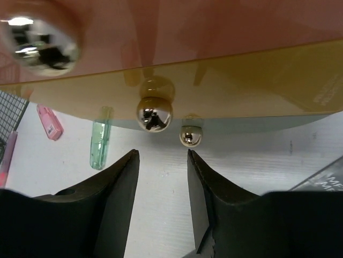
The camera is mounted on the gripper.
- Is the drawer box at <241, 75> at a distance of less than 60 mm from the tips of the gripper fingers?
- No.
